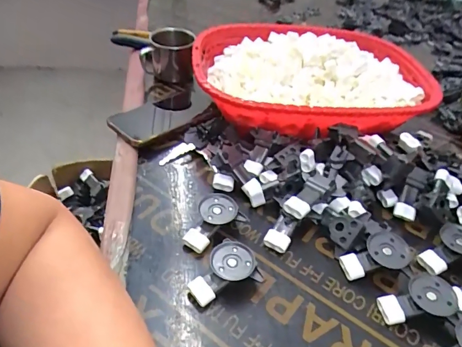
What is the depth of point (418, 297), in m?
0.365
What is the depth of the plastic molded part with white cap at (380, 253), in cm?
40.9
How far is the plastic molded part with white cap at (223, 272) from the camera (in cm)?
38.1
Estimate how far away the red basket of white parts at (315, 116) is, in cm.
62.4
